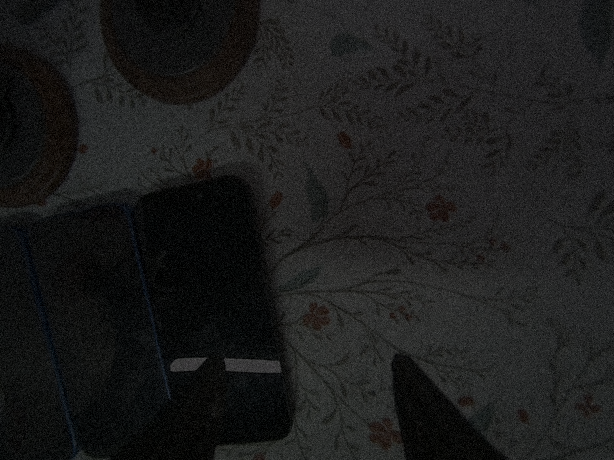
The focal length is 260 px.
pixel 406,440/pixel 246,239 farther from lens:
Pixel 246,239.
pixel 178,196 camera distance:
14.6 centimetres.
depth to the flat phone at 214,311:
15.1 centimetres.
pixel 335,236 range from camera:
14.8 centimetres.
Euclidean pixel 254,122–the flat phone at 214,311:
10.5 centimetres.
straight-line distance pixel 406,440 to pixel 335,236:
8.9 centimetres.
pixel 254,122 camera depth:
14.8 centimetres.
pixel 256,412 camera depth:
15.3 centimetres.
